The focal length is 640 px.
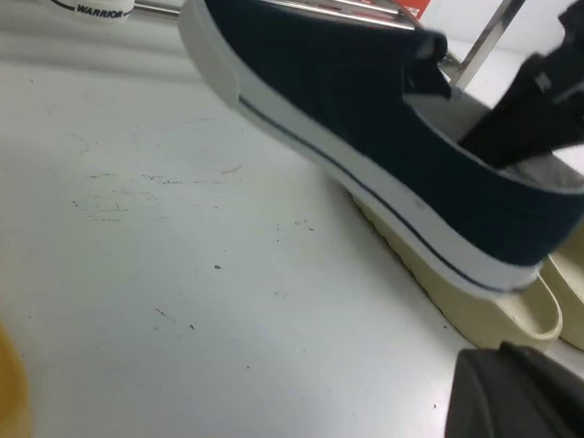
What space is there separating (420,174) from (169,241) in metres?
0.175

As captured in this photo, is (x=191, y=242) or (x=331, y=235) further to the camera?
(x=331, y=235)

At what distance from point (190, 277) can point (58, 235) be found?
8.4 cm

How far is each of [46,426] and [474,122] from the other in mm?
277

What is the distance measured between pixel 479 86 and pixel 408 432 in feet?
2.071

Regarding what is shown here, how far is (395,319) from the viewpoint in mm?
455

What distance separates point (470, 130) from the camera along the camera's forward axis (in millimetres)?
376

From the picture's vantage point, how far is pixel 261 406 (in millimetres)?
351

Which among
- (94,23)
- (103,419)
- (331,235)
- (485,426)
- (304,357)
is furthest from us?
(331,235)

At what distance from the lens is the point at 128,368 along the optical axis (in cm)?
33.2

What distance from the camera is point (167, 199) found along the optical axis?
44.7cm

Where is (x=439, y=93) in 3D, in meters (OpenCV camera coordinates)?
(0.084, -0.072, 0.379)

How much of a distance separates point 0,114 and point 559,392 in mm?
428

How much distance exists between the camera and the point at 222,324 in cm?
38.3

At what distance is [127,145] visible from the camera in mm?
474

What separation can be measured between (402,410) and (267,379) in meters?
0.089

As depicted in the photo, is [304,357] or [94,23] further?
[94,23]

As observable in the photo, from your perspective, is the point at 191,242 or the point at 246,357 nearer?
the point at 246,357

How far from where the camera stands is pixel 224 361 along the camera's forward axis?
1.189 feet

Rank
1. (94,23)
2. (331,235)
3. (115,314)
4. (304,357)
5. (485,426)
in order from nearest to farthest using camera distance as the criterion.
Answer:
1. (485,426)
2. (115,314)
3. (304,357)
4. (94,23)
5. (331,235)

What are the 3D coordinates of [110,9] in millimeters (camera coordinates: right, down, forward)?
(-123, -142, 435)

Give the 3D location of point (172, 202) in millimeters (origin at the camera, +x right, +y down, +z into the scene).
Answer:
(-83, -11, 446)

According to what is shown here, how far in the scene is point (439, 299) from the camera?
0.482 meters
